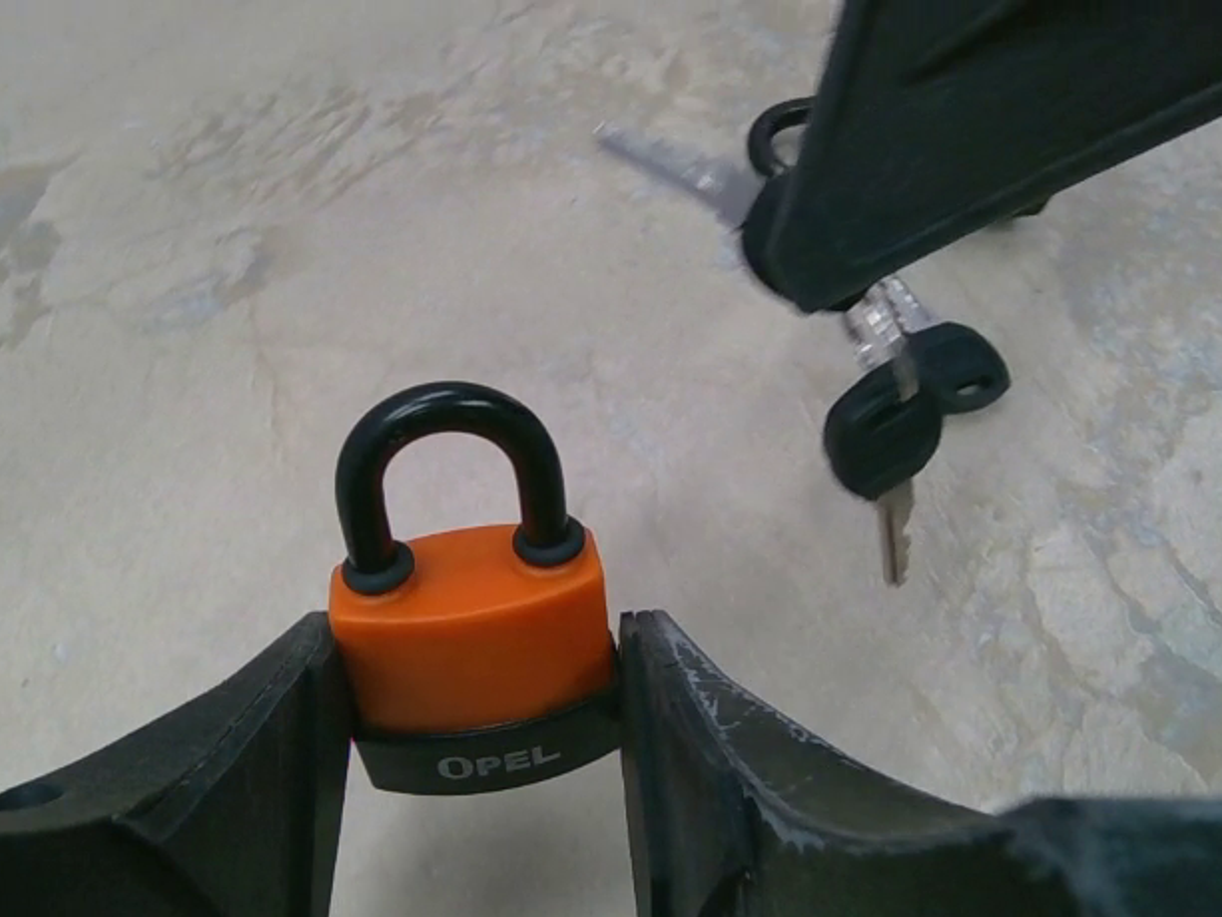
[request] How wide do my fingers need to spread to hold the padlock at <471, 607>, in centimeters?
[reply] To fit around the padlock at <471, 607>, the fingers should spread 4.0 centimeters.
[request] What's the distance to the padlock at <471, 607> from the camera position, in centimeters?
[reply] In camera coordinates, the padlock at <471, 607> has a depth of 12.2 centimeters.
